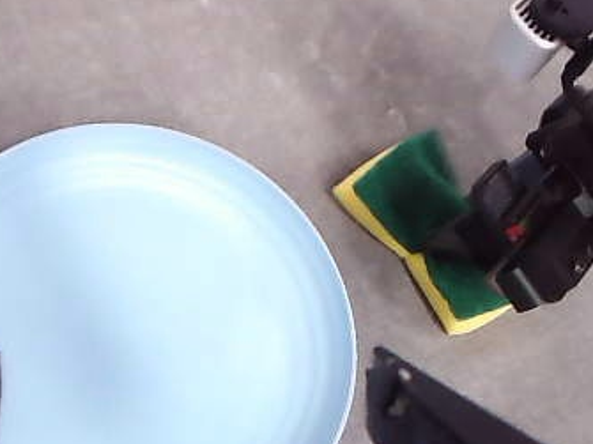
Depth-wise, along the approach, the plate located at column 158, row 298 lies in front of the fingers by 9.5 in.
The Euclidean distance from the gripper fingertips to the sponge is 12.7 in.
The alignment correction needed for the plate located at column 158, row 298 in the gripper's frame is 0.5 in to the left and 4.0 in down.
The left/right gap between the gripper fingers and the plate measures 0.5 in to the left.
